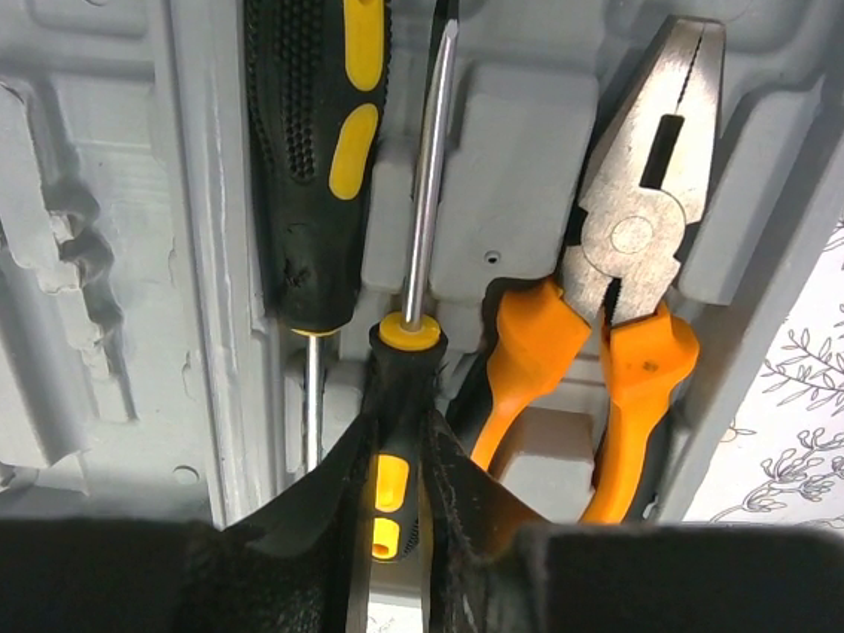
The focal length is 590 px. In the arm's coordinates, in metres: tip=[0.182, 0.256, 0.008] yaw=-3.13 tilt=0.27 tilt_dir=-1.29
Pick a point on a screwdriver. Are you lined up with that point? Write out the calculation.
Screwdriver: at (314, 36)
Spot straight below the gripper: (395, 420)
Offset right in the image ≈ -0.012 m
Offset up in the image ≈ 0.088 m
Image right, in the arm's axes = (cos(yaw), sin(yaw)) = (cos(-3.13), sin(-3.13)) = (-1.000, -0.012)
Image up, in the arm's axes = (-sin(yaw), cos(yaw)) = (0.012, -1.000)
Move = offset right × image right + offset up × image up = -0.012 × (-1.000, -0.012) + 0.088 × (0.012, -1.000) = (0.013, -0.088) m
New position = tip + move = (0.182, 0.256) + (0.013, -0.088) = (0.195, 0.168) m
Distance to move = √(0.013² + (-0.088)²) = 0.089 m
Lined up (within 0.02 m)? 0.089 ≥ 0.02, so no
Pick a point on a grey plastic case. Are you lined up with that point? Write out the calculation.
Grey plastic case: at (106, 370)
Spot straight below the gripper: (395, 420)
Offset right in the image ≈ -0.083 m
Offset up in the image ≈ 0.002 m
Image right, in the arm's axes = (cos(yaw), sin(yaw)) = (cos(-3.13), sin(-3.13)) = (-1.000, -0.012)
Image up, in the arm's axes = (-sin(yaw), cos(yaw)) = (0.012, -1.000)
Move = offset right × image right + offset up × image up = -0.083 × (-1.000, -0.012) + 0.002 × (0.012, -1.000) = (0.083, -0.001) m
New position = tip + move = (0.182, 0.256) + (0.083, -0.001) = (0.265, 0.255) m
Distance to move = √(0.083² + (-0.001)²) = 0.083 m
Lined up (within 0.02 m)? 0.083 ≥ 0.02, so no
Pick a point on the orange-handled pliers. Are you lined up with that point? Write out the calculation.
Orange-handled pliers: at (642, 192)
Spot straight below the gripper: (395, 420)
Offset right in the image ≈ 0.048 m
Offset up in the image ≈ 0.061 m
Image right, in the arm's axes = (cos(yaw), sin(yaw)) = (cos(-3.13), sin(-3.13)) = (-1.000, -0.012)
Image up, in the arm's axes = (-sin(yaw), cos(yaw)) = (0.012, -1.000)
Move = offset right × image right + offset up × image up = 0.048 × (-1.000, -0.012) + 0.061 × (0.012, -1.000) = (-0.047, -0.062) m
New position = tip + move = (0.182, 0.256) + (-0.047, -0.062) = (0.135, 0.194) m
Distance to move = √((-0.047)² + (-0.062)²) = 0.078 m
Lined up (within 0.02 m)? 0.078 ≥ 0.02, so no
